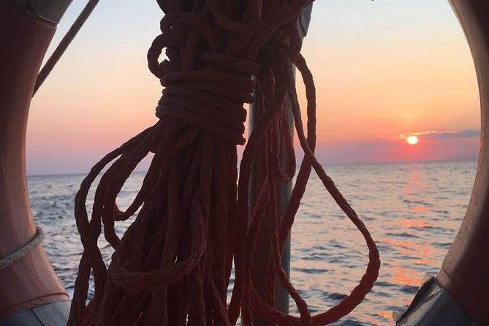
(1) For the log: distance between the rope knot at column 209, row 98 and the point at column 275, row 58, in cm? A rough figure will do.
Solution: 8 cm.
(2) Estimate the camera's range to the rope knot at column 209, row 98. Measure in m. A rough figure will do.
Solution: 0.73 m.
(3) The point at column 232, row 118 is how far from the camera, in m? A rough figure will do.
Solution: 0.74 m.
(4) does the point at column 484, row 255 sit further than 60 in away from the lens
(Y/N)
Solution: N.
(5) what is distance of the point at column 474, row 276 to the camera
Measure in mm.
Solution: 876 mm.
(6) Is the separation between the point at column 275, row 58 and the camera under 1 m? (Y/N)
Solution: Y.
